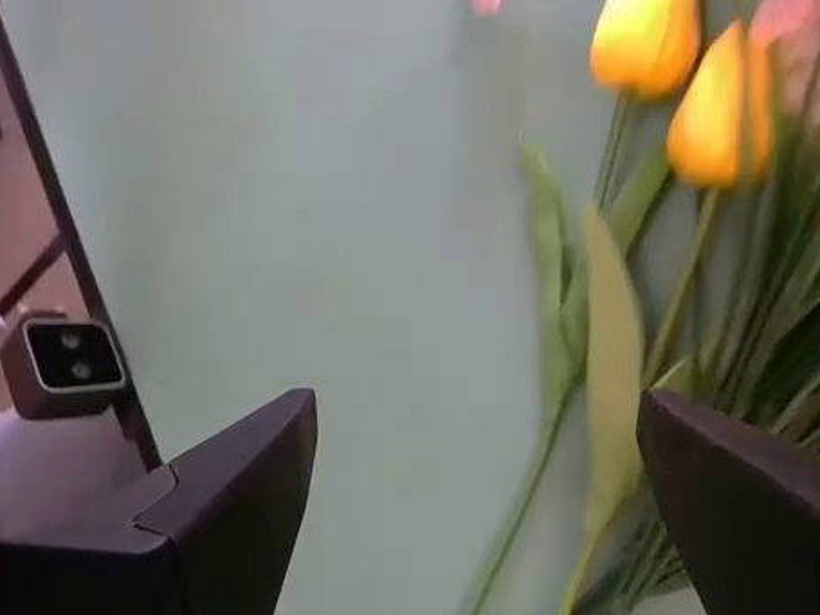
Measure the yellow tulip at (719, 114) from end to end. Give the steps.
True size ≈ 4.1 cm
Edges: (719, 38), (719, 186)
Size in pixels = 186 - 38 = 148 px
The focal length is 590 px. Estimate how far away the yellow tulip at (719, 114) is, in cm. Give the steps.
Distance from the camera = focal length * true size / size in pixels = 590 * 4.1 / 148 = 16.3 cm
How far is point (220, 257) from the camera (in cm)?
30.1
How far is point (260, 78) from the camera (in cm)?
29.8
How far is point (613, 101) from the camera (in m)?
0.214
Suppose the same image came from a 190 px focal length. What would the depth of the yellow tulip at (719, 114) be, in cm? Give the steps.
Distance from the camera = focal length * true size / size in pixels = 190 * 4.1 / 148 = 5.3 cm
